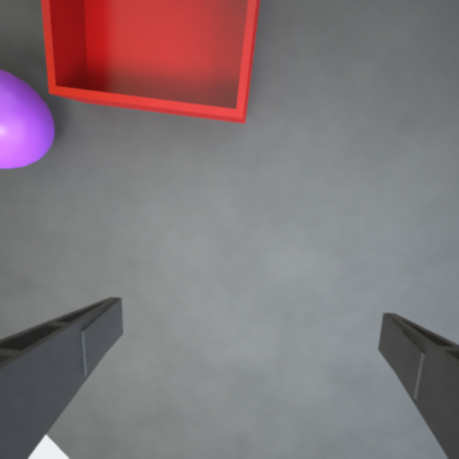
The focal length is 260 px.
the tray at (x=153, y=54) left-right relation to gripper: left
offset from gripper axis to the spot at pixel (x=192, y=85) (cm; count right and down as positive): (-5, -12)
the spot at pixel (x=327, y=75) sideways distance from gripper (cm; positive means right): +5
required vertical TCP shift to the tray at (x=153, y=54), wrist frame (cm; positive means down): -14
